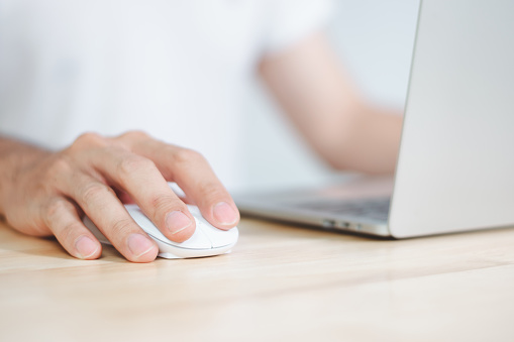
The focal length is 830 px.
Estimate how far from the lens the white computer mouse is. (in centimetres) Answer in JSON.
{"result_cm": 53.4}
